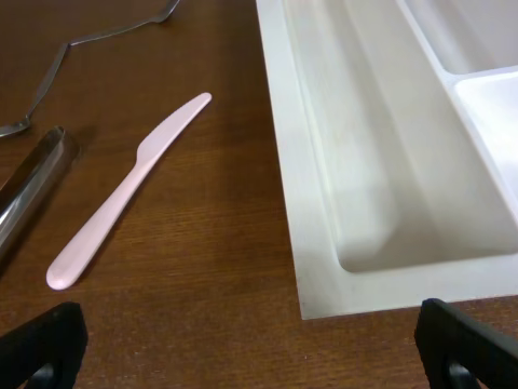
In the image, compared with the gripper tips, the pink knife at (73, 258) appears higher.
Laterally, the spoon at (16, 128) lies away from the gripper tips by 20.2 cm left.
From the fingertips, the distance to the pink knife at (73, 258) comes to 16.6 cm.
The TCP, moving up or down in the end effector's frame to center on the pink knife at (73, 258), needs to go 5.9 cm down.
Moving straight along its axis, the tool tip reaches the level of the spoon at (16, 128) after 22.0 cm.
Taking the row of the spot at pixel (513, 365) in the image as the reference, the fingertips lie above it.
